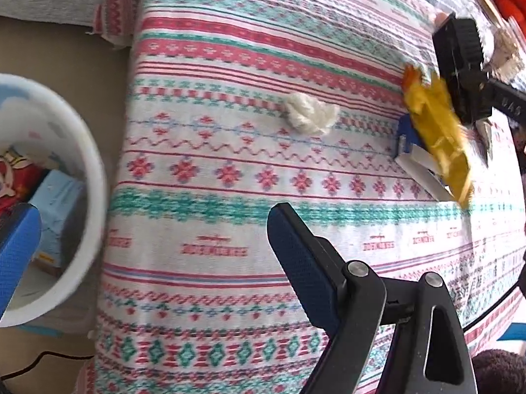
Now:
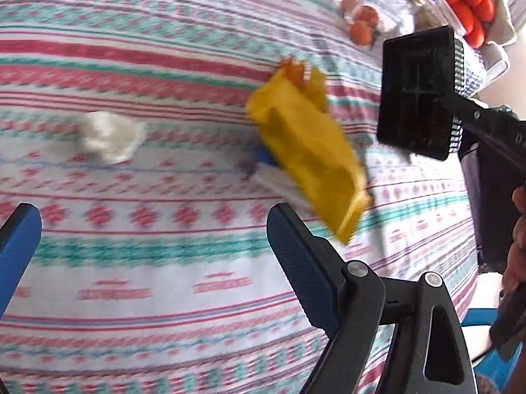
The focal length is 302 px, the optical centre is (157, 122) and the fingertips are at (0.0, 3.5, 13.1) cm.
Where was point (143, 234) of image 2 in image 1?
[331, 199]
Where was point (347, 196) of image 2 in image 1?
[465, 174]
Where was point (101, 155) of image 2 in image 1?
[305, 129]
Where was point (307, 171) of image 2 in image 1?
[443, 153]
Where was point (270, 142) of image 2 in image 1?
[421, 130]
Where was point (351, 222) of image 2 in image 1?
[467, 196]
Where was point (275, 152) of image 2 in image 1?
[424, 137]
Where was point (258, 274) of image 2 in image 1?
[398, 239]
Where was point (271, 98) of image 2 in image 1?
[418, 96]
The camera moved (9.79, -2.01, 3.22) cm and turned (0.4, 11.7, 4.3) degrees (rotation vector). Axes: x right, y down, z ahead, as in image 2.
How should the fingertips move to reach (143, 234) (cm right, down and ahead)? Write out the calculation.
Same point in image 1: (331, 199)
Lens distortion: too large to triangulate
Estimated depth ≈ 17.6 cm
Right of the camera ≈ -0.8 cm
Down from the camera ≈ 6.9 cm
From the fingertips = (right, down, depth) − fingertips = (-0.8, 6.9, 17.6) − (0.0, 3.5, 13.1) = (-0.8, 3.4, 4.5) cm
If I closed now, would that point be between the fingertips? no
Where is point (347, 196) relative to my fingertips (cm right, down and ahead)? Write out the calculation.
Same point in image 1: (465, 174)
Lens distortion: large, but it has little effect on this depth
With the camera's turn undone = (465, 174) rotated by (-0.4, -11.7, -4.3) degrees = (362, 150)
Parallax in y = 150 − 196 = -46 px
Pixels from centre = 150 − 122 = 28 px
Depth = (focal length × move down − pixels from centre × move ahead) / parallax = (302 × (-2.01) − 28 × 3.22) / (-46) = (-607.02 − 90.16) / (-46) = -697.18 / (-46) = 15.2 cm
Right of the camera ≈ 11.5 cm
Down from the camera ≈ 4.4 cm
From the fingertips = (right, down, depth) − fingertips = (11.5, 4.4, 15.2) − (0.0, 3.5, 13.1) = (11.5, 0.9, 2.1) cm
If I closed now, would that point be between the fingertips? no
